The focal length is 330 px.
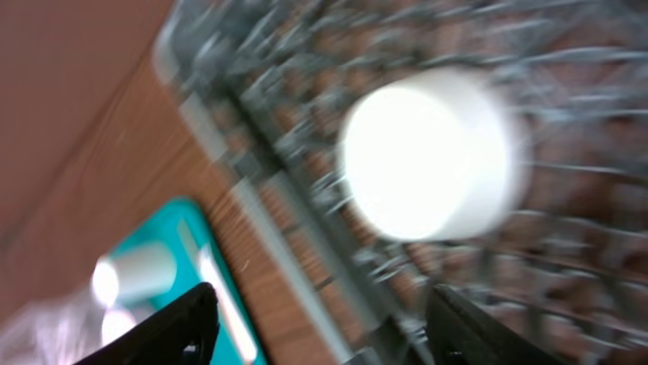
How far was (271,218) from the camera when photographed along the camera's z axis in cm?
37.3

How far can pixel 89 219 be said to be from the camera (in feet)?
2.009

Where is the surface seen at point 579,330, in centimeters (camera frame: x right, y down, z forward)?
(18.8, 10.8, 23.7)

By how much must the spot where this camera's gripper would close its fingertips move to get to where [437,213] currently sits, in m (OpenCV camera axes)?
(0.072, -0.015, 0.106)

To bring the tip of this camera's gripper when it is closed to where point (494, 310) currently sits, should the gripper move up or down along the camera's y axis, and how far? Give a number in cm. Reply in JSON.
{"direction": "down", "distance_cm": 7.1}

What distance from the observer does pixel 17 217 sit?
0.775m

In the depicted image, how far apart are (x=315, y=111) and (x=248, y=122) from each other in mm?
80

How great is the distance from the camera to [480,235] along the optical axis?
263 millimetres

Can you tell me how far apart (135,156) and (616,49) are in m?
0.576

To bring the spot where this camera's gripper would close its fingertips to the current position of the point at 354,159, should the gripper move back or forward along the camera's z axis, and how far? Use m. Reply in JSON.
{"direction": "forward", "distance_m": 0.132}

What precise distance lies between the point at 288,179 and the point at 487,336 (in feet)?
0.998

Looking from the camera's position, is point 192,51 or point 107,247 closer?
point 192,51

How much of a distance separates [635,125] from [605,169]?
0.104 feet

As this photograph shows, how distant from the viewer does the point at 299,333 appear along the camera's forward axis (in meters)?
0.380

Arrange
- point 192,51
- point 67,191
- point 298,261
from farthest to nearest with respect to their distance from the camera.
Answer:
point 67,191 → point 298,261 → point 192,51

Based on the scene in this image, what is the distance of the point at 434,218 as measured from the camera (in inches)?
7.96

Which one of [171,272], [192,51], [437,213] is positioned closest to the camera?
[437,213]

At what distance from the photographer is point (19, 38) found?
38.2 centimetres

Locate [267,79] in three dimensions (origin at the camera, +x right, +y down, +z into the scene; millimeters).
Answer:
(-59, -111, 361)

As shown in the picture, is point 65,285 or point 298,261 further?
point 65,285

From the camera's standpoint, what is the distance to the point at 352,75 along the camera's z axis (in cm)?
31.6

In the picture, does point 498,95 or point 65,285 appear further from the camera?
point 65,285

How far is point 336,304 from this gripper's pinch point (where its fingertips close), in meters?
0.269

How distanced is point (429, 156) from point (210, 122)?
0.646ft

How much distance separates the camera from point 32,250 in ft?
2.522

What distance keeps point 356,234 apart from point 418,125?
157 millimetres

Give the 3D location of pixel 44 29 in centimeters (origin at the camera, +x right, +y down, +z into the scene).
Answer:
(-32.9, -17.9, 38.6)
